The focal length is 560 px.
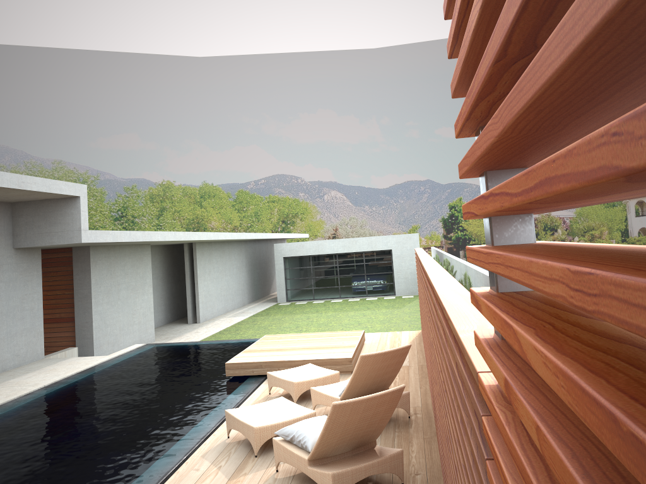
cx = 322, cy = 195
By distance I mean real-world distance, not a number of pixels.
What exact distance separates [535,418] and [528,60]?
40 cm

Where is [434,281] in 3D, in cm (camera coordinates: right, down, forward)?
(68, 52, 336)

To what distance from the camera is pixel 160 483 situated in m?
4.97

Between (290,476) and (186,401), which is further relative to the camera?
(186,401)

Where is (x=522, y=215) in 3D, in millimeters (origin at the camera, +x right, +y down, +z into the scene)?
(368, 38, 1028)

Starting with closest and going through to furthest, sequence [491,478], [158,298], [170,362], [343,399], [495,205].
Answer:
1. [495,205]
2. [491,478]
3. [343,399]
4. [170,362]
5. [158,298]

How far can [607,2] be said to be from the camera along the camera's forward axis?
11.8 inches

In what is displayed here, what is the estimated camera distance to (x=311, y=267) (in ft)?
86.0

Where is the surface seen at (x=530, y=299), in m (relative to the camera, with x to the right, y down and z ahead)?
(0.33, 0.17, 0.89)

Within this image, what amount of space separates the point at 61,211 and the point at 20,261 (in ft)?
4.73

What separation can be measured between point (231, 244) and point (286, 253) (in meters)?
2.83

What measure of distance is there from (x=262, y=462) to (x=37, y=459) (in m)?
2.47

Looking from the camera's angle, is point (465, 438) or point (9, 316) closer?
point (465, 438)

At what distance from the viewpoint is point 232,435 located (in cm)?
606

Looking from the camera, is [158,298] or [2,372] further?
[158,298]

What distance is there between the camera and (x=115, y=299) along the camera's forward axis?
14812mm

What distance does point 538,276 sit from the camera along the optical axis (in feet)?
1.69

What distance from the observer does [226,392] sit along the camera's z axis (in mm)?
7931

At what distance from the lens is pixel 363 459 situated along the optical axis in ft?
14.8

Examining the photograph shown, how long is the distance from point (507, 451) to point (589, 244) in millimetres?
408

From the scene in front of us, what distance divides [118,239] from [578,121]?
12.7 m

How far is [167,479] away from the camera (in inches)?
201

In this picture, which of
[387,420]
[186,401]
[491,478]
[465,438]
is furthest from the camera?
[186,401]
